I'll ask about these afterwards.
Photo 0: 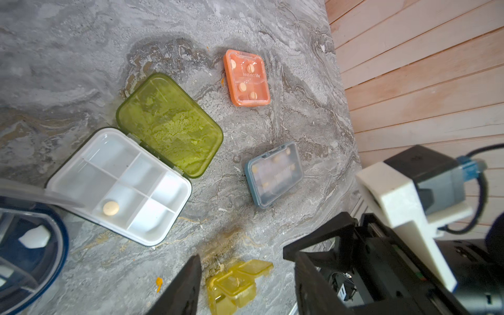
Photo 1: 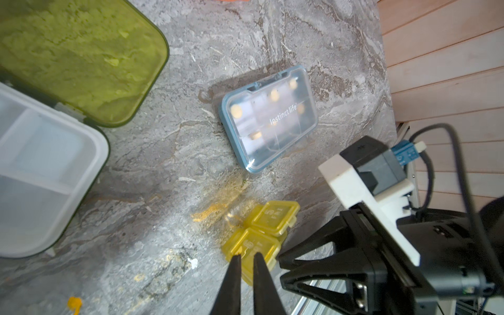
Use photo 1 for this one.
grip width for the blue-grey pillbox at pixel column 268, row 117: 6.4 cm
